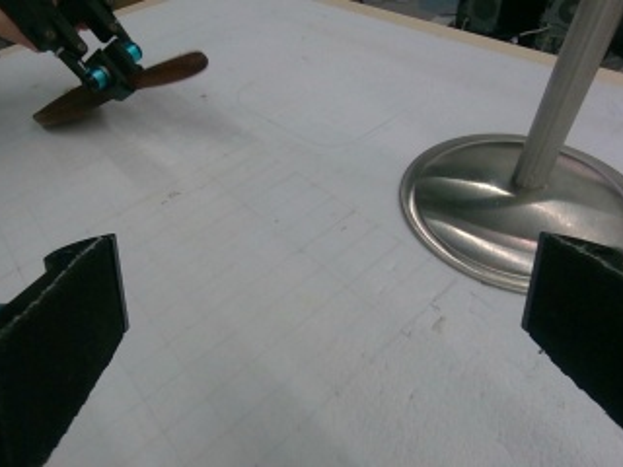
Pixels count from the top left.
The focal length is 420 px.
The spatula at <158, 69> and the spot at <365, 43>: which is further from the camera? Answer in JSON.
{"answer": "spot at <365, 43>"}
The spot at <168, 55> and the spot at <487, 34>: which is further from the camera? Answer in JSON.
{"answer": "spot at <487, 34>"}
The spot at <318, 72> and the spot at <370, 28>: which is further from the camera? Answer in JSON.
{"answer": "spot at <370, 28>"}
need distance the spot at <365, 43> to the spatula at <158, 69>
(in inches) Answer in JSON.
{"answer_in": 9.3}
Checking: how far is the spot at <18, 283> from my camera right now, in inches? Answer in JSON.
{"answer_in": 9.8}
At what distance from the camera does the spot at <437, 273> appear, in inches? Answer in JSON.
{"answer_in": 9.6}
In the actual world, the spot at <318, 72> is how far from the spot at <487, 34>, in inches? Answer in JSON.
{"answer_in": 54.0}
